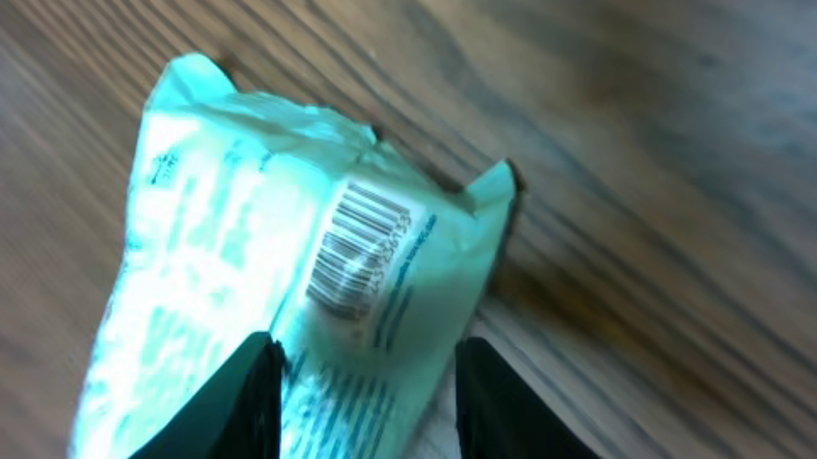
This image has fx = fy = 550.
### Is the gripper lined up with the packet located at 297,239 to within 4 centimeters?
yep

